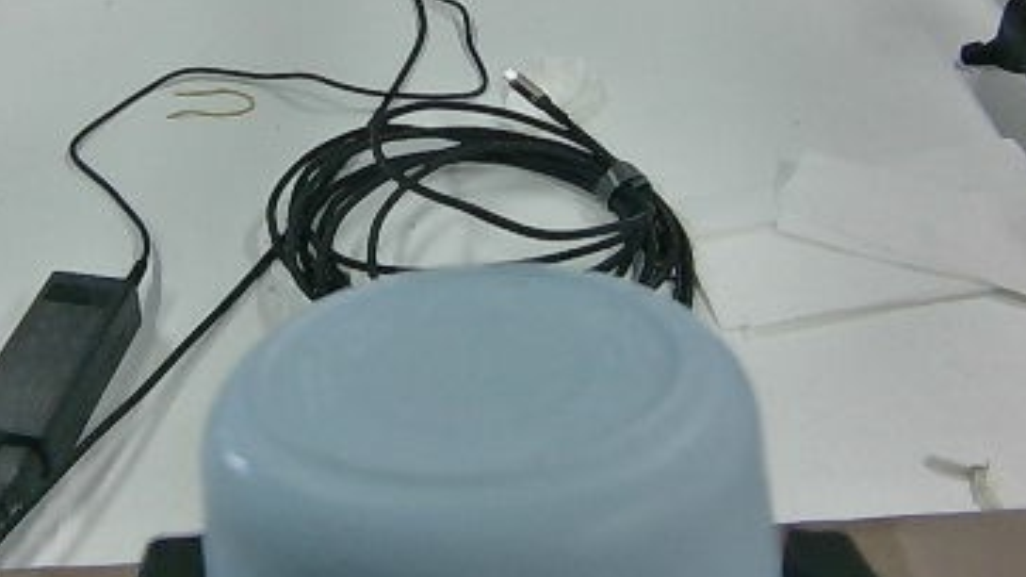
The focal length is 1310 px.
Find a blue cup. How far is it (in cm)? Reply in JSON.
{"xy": [496, 555], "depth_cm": 11.0}
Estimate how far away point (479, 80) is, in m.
0.85
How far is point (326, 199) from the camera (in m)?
0.74
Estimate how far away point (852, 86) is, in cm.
81.9
